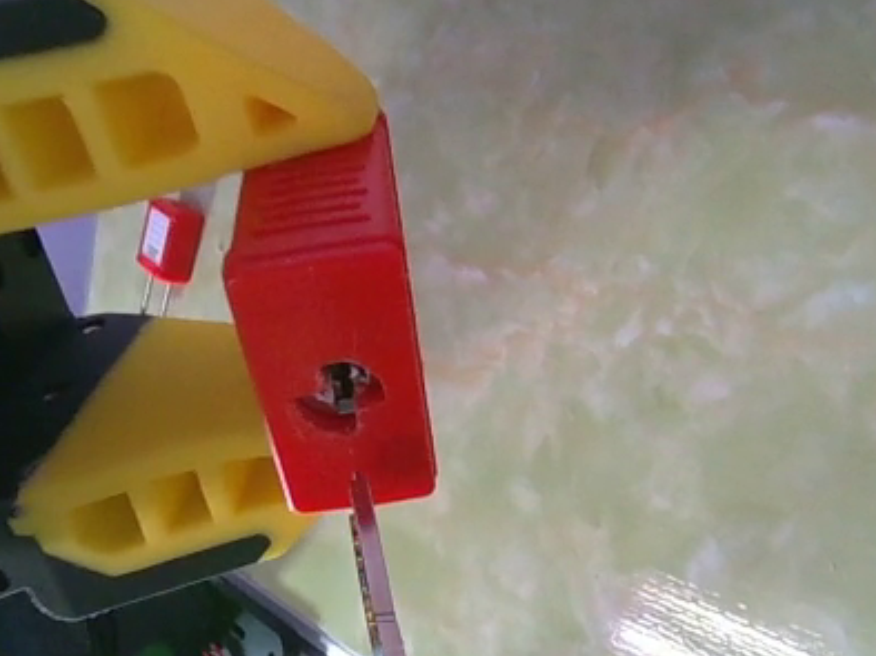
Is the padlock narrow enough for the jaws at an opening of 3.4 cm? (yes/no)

Yes.

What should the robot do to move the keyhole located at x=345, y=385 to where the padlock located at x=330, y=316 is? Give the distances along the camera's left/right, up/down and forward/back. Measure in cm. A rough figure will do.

Left by 0 cm; up by 1 cm; back by 1 cm.

